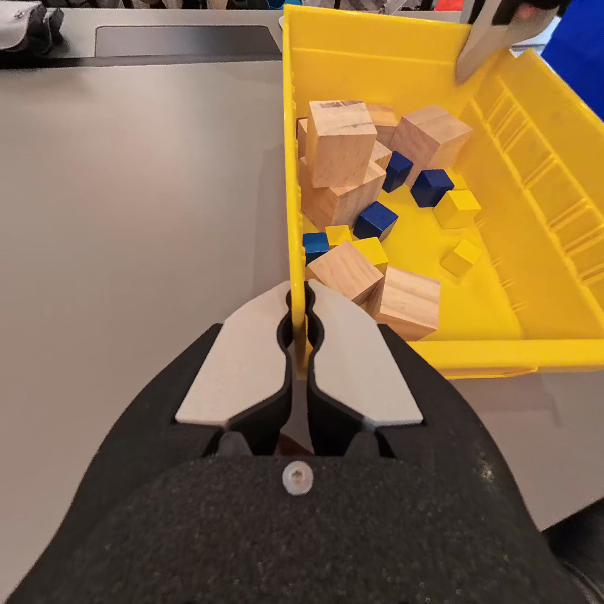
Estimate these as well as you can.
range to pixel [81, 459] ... 14.9 centimeters
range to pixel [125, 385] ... 16.8 centimeters
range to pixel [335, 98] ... 26.4 centimeters
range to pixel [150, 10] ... 41.0 centimeters
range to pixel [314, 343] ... 10.1 centimeters
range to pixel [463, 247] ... 21.7 centimeters
